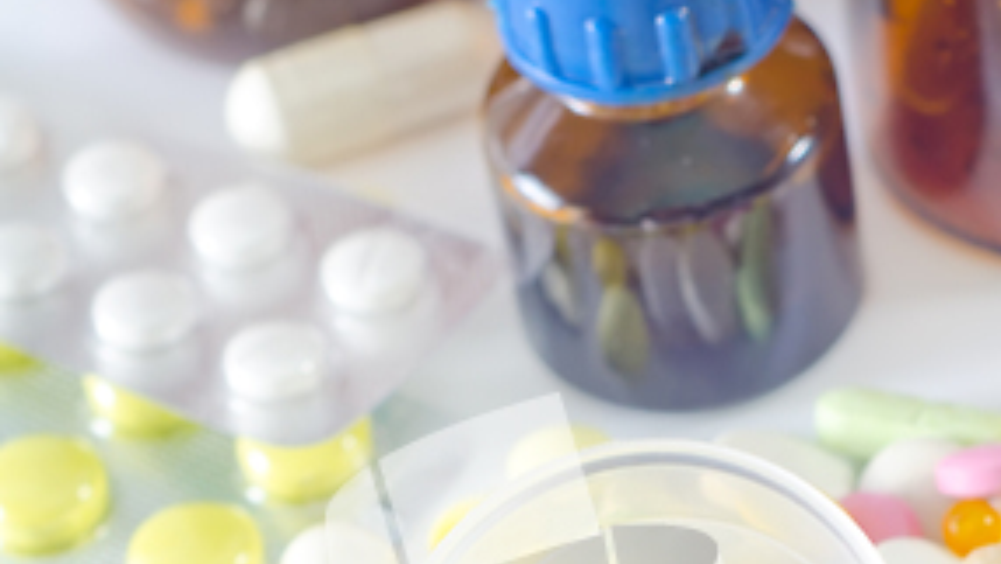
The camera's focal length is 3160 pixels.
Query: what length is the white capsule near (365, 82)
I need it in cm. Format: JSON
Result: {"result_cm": 2.7}
